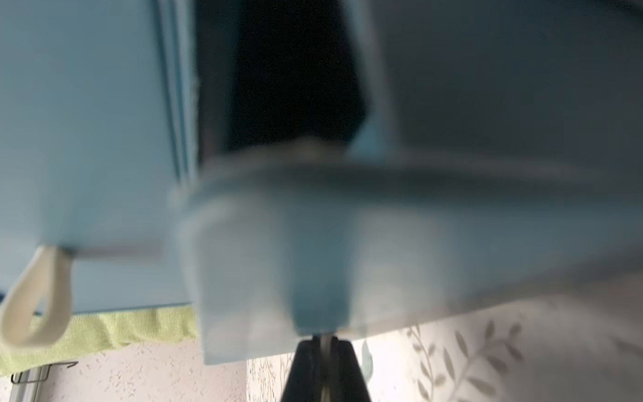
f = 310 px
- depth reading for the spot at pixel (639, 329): 5.8 centimetres
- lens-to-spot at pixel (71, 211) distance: 6.4 centimetres
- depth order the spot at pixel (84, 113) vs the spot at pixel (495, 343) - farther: The spot at pixel (495, 343)
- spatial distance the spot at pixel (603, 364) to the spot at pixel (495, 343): 2.6 centimetres
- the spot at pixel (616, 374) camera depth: 6.2 centimetres
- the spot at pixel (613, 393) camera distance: 6.2 centimetres
